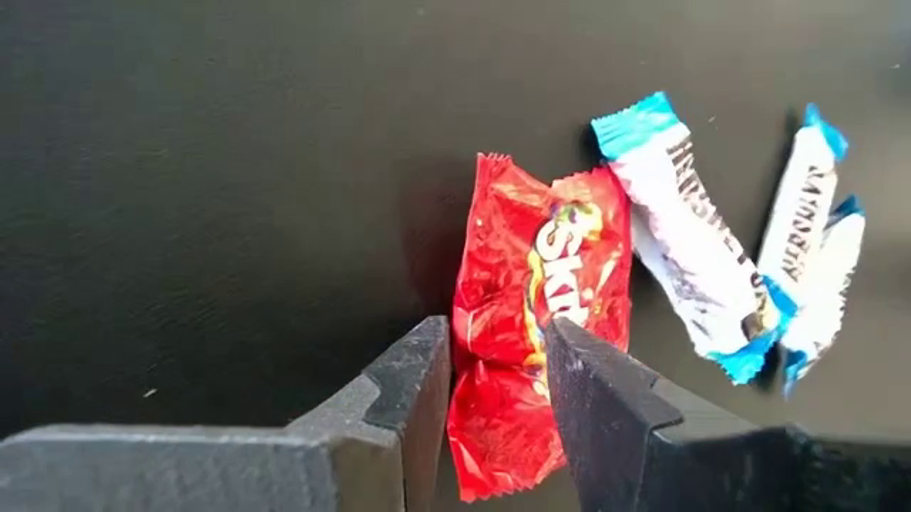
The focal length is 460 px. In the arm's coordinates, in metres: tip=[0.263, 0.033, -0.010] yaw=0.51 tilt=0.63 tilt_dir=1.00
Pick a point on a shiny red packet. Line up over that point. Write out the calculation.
Shiny red packet: pixel (534, 320)
Going straight down, the gripper lands at: (501, 340)
Offset right in the picture ~ 0.003 m
Offset up in the picture ~ 0.006 m
Picture right, in the arm's axes = (cos(yaw), sin(yaw)) = (cos(0.51), sin(0.51)) = (0.873, 0.488)
Picture up, in the arm's axes = (-sin(yaw), cos(yaw)) = (-0.488, 0.873)
Move = offset right * picture right + offset up * picture up = 0.003 * (0.873, 0.488) + 0.006 * (-0.488, 0.873) = (0.000, 0.007) m
New position = tip + move = (0.263, 0.033) + (0.000, 0.007) = (0.263, 0.040) m
Length of the move = sqrt(0.000**2 + 0.007**2) = 0.007 m
Lined up before moving (within 0.02 m)? 0.007 < 0.02, so yes
